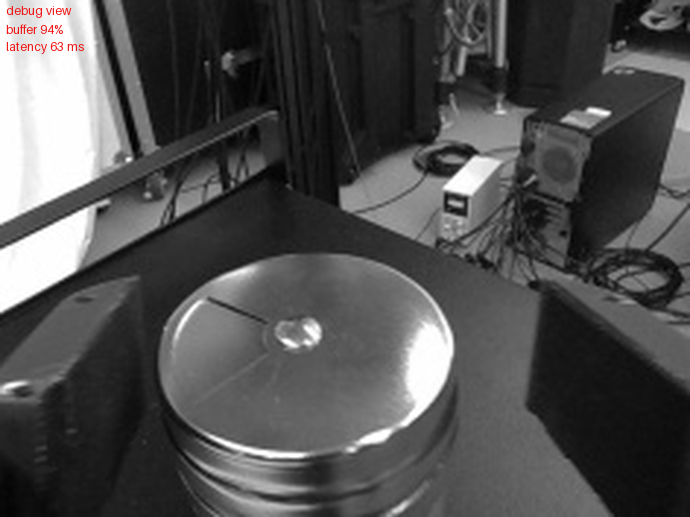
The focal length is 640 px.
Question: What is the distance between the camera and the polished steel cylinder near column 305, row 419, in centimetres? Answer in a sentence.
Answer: I'd say 7.4 cm.

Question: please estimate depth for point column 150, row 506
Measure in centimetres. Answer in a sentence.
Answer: I'd say 15.4 cm.

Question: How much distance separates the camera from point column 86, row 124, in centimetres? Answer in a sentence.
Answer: That's 161.4 cm.

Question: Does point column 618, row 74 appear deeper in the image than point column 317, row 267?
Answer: yes

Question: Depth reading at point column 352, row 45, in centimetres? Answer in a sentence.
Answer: I'd say 175.4 cm.

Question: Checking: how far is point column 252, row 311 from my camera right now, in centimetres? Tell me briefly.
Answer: Around 9.0 cm.

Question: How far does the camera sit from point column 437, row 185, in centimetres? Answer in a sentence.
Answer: That's 195.8 cm.

